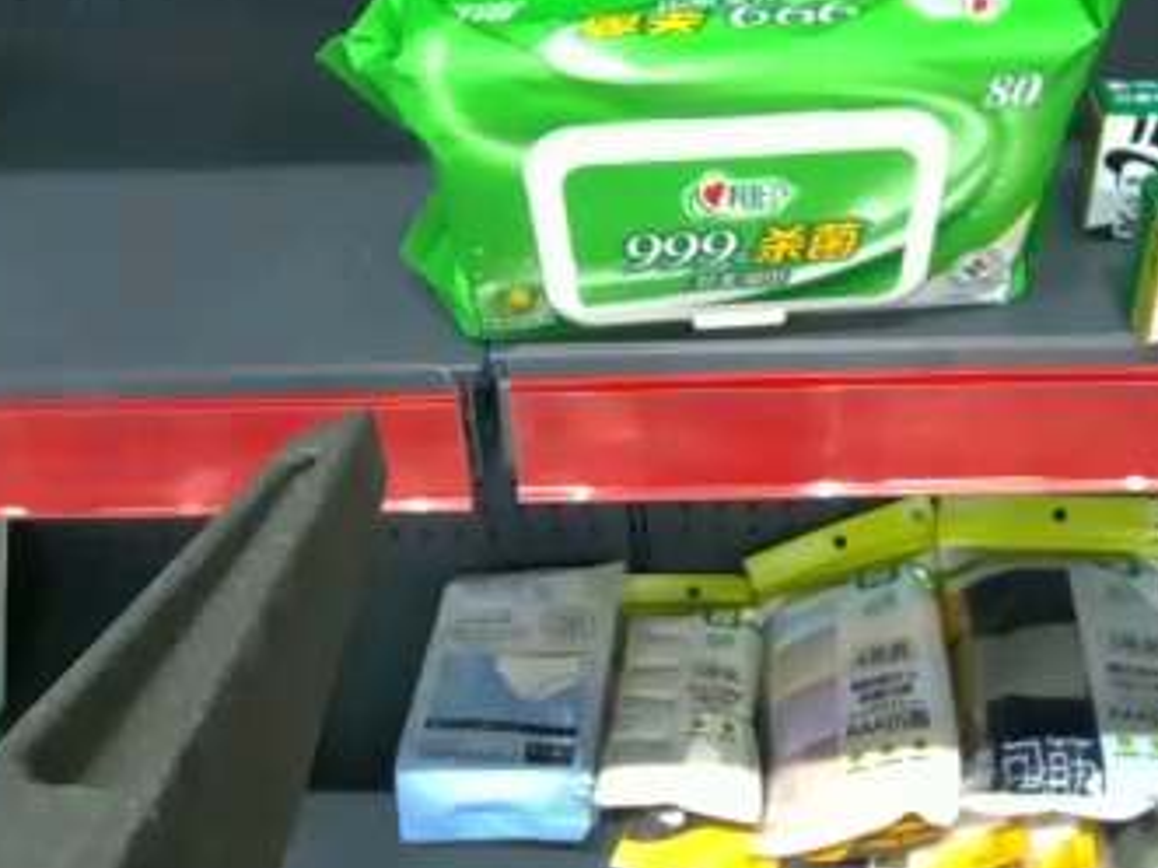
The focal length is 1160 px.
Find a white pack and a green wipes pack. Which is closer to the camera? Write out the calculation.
White pack: pixel (683, 698), depth ≈ 71.6 cm
Green wipes pack: pixel (739, 138), depth ≈ 29.4 cm
Depths: 29.4 < 71.6
Closer to the camera: green wipes pack
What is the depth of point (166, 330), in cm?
38.4
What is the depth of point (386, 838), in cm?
70.3
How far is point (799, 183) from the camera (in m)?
0.305
